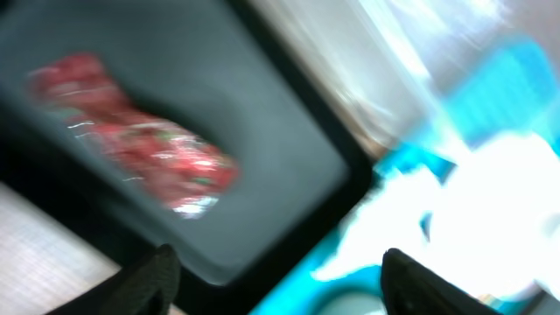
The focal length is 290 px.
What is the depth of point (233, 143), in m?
0.233
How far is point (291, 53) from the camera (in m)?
0.229
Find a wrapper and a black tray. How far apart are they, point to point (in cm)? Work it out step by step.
Wrapper: pixel (185, 171), depth: about 20.9 cm
Black tray: pixel (206, 73), depth: about 21.5 cm
Difference in the image plane: about 7.6 cm
Depth difference = 21.5 - 20.9 = 0.6 cm
Total distance = sqrt(difference in the image plane^2 + depth difference^2) = sqrt(7.6^2 + 0.6^2) = 7.6 cm
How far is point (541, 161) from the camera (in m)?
0.318
